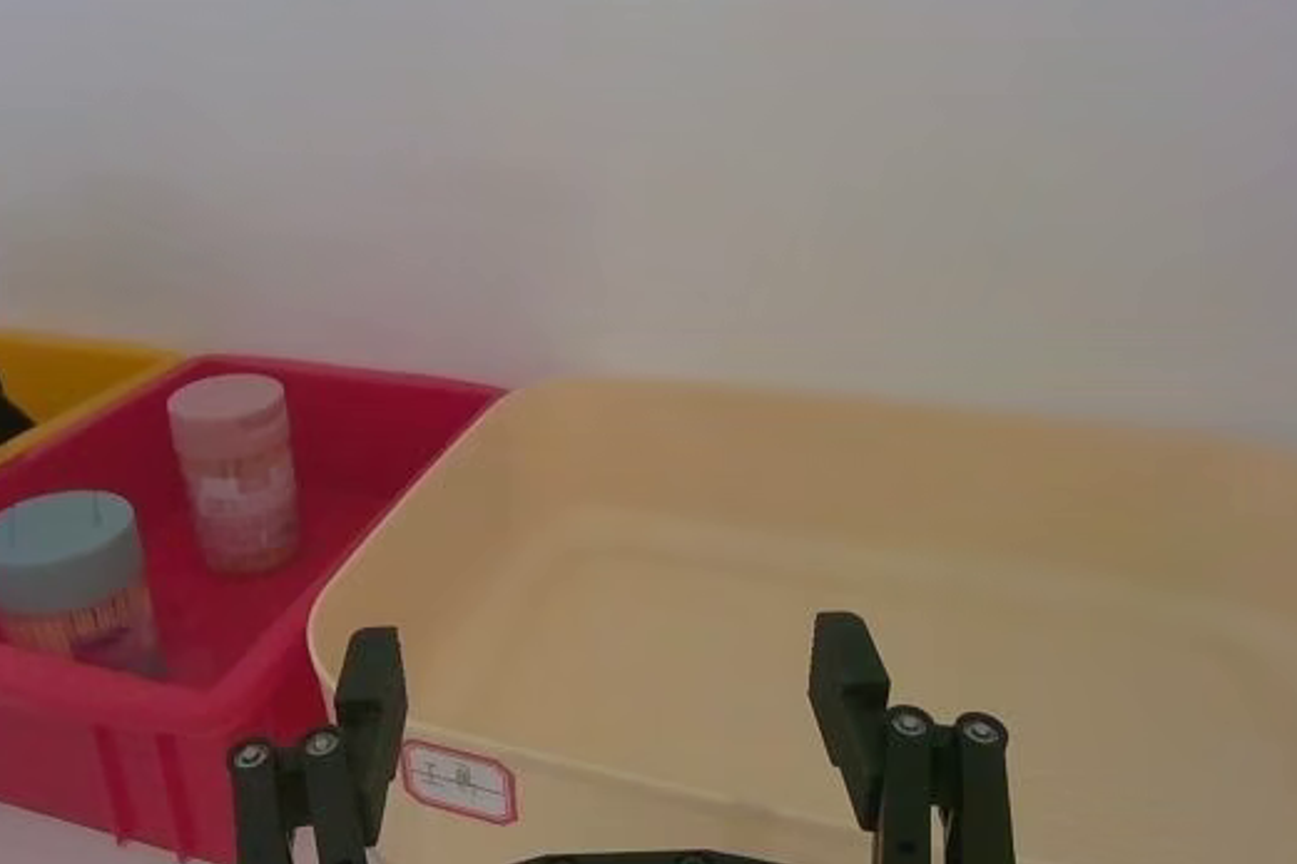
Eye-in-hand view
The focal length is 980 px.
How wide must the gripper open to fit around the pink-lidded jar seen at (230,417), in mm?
45 millimetres

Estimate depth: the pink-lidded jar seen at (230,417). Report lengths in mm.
Somewhere near 413 millimetres.

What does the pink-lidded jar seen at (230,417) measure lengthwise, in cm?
Around 8.7 centimetres, longest side.

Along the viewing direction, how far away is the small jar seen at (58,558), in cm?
Around 30.8 centimetres.

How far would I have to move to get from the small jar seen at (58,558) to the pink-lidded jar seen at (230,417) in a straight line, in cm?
Around 11.6 centimetres, point to point.

